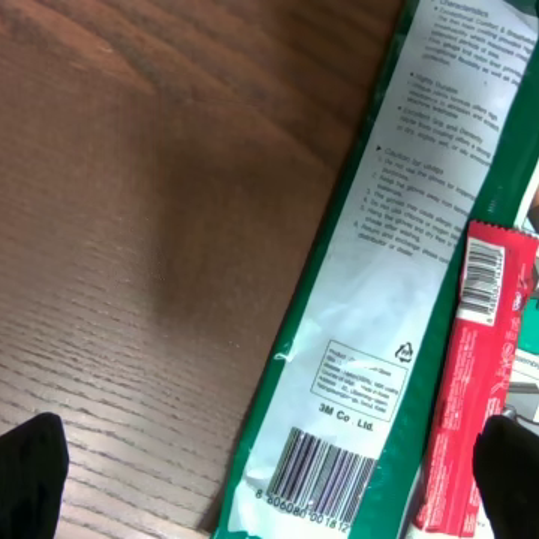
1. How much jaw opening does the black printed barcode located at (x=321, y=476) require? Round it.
4 cm
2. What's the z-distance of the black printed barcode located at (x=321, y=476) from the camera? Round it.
19 cm
